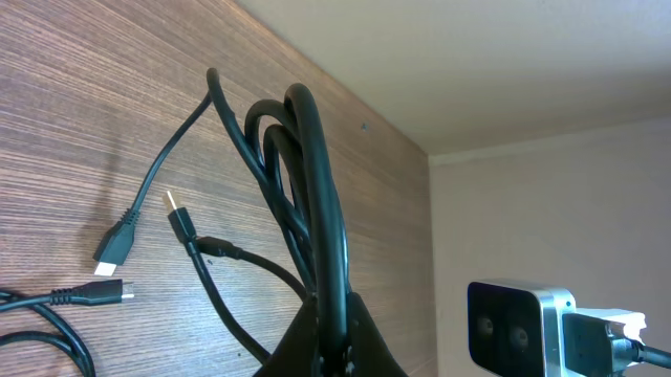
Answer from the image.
distance from camera to the point at (x=111, y=176) = 26.6 centimeters
far object the point at (x=200, y=56) vs the point at (x=321, y=225) = The point at (x=200, y=56)
nearer to lens (the point at (x=218, y=225) / the point at (x=392, y=199)) = The point at (x=218, y=225)
camera-to-point at (x=619, y=218) distance = 66.8 centimeters
depth to the point at (x=369, y=165) = 63.1 centimeters
